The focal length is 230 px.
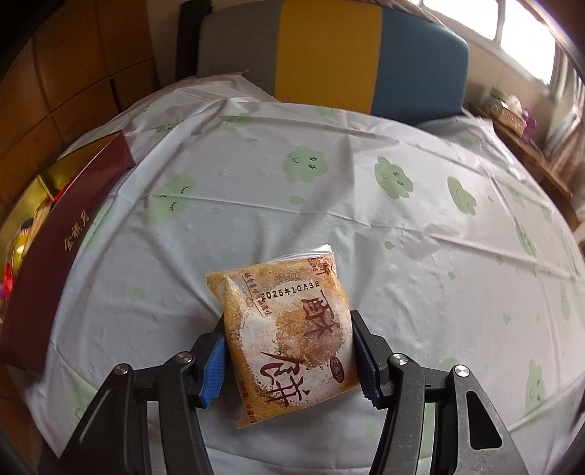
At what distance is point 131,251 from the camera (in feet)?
0.465

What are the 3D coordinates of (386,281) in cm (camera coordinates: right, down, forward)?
(6.3, 1.7, 13.8)

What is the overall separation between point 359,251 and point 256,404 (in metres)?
0.115

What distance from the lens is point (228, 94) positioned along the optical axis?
40.7cm

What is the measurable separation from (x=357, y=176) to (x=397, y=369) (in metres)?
0.177

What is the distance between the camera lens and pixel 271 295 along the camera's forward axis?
0.102 metres

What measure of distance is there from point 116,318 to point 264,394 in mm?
110

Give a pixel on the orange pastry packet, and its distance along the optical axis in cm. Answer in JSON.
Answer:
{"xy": [283, 329], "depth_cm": 9.5}

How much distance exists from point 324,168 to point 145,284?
0.181 metres

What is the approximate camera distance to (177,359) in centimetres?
7.2

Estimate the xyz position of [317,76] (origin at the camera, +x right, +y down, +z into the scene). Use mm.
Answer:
(98, -648, 621)

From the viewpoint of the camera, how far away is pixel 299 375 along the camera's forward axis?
8.6 centimetres

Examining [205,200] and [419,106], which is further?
[419,106]

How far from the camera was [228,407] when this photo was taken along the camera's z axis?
0.300 ft

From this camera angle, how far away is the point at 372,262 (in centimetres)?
14.6

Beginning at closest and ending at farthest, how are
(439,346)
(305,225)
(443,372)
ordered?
(443,372) → (439,346) → (305,225)

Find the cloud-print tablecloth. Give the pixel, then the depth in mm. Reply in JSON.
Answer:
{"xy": [366, 205], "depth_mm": 177}

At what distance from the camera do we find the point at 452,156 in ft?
0.821

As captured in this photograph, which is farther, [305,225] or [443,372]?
[305,225]
